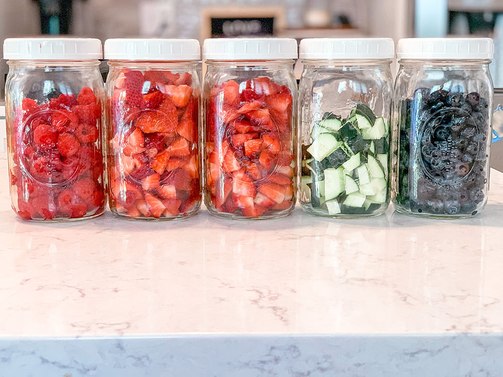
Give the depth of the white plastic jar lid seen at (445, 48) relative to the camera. roughly 88.8 centimeters
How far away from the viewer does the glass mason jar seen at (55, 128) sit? roughly 88.4 centimeters
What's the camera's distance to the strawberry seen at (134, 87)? roughly 89.1 centimeters
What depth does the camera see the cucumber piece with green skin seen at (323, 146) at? roughly 90.8 centimeters
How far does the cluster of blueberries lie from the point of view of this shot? roughly 90.4 centimeters
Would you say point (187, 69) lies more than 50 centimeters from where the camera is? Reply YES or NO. YES
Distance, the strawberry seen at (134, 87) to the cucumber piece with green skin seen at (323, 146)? roughly 19.0 centimeters
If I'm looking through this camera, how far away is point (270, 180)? roughly 90.8 centimeters
